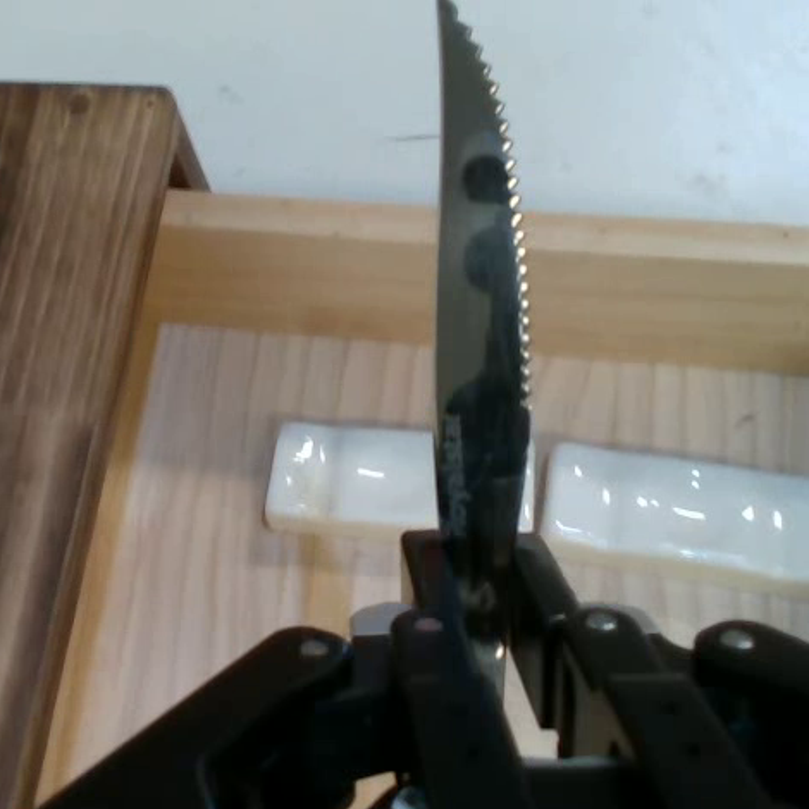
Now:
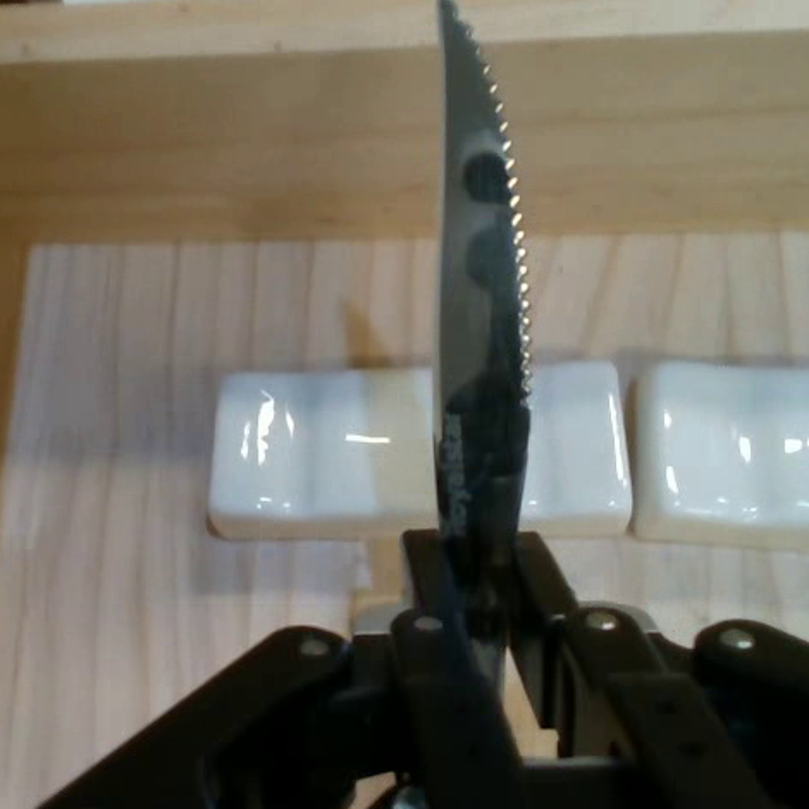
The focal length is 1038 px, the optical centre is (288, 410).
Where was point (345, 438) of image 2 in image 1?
[357, 471]
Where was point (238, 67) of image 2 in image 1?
[314, 242]
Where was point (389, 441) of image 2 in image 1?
[385, 476]
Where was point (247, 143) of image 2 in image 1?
[313, 280]
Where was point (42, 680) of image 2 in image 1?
[145, 610]
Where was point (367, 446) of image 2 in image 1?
[371, 478]
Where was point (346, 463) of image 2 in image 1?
[357, 488]
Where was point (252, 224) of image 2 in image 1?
[310, 325]
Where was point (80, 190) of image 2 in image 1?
[201, 294]
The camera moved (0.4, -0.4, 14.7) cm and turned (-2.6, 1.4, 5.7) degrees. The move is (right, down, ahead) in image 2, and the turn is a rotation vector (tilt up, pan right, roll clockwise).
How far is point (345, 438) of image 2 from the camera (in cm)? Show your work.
Same point in image 1: (357, 471)
Lens distortion: small
Corrected for the turn = (357, 471) rotated by (2.6, -1.4, -5.7) degrees = (335, 418)
Parallax in y = 418 − 438 = -20 px
Pixels from centre = 418 − 410 = 8 px
Depth = (focal length × move down − pixels from centre × move ahead) / parallax = (1038 × (-0.4) − 8 × 14.7) / (-20) = (-415.2 − 117.6) / (-20) = -532.8 / (-20) = 26.6 cm
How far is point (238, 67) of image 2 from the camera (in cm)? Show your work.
Same point in image 1: (314, 242)
Lens distortion: small
Corrected for the turn = (314, 242) rotated by (2.6, -1.4, -5.7) degrees = (269, 193)
Parallax in y = 193 − 67 = 126 px
Pixels from centre = 193 − 410 = -217 px
Depth = (focal length × move down − pixels from centre × move ahead) / parallax = (1038 × (-0.4) − (-217) × 14.7) / 126 = (-415.2 − (-3189.9)) / 126 = 2774.7 / 126 = 22.0 cm
